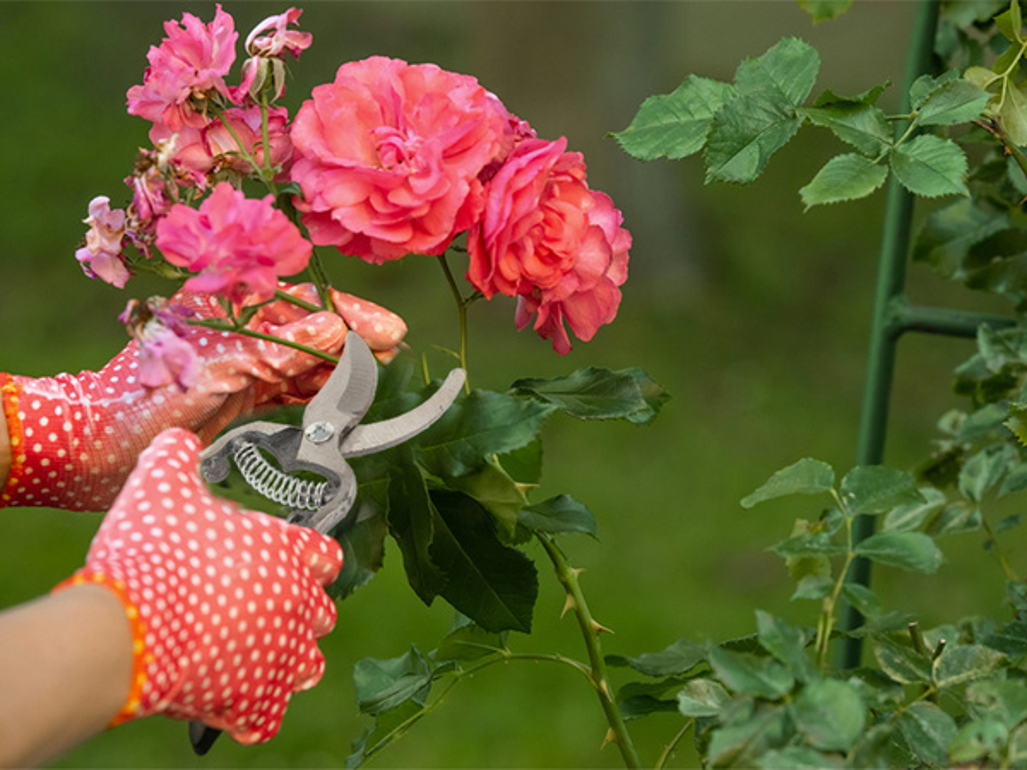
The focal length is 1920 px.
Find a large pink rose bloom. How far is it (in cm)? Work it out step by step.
Position in the image: (394, 158)
Opposite edges: (303, 218), (492, 94)
Span in the image = √((492 - 303)² + (218 - 94)²) = 226 px
Real span ≈ 10.2 cm
Distance = focal length × real span / span in the image = 1920 × 10.2 / 226 = 86.7 cm
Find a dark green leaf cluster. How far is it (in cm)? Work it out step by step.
Position in the image: (786, 110)
Opposite edges: (615, 134), (971, 120)
Span in the image = √((971 - 615)² + (134 - 120)²) = 356 px
Real span ≈ 15.8 cm
Distance = focal length × real span / span in the image = 1920 × 15.8 / 356 = 85.2 cm
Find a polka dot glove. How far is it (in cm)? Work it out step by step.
Position in the image: (213, 596)
Opposite edges: (141, 456), (278, 726)
Span in the image = √((278 - 141)² + (726 - 456)²) = 303 px
Real span ≈ 12.8 cm
Distance = focal length × real span / span in the image = 1920 × 12.8 / 303 = 81.1 cm
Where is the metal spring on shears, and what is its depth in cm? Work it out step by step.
Position in the image: (278, 481)
Opposite edges: (233, 456), (324, 503)
Span in the image = √((324 - 233)² + (503 - 456)²) = 102 px
Real span ≈ 4.7 cm
Distance = focal length × real span / span in the image = 1920 × 4.7 / 102 = 88.5 cm
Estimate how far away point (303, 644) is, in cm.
83.1
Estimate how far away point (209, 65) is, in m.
0.88
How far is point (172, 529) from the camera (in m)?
0.81
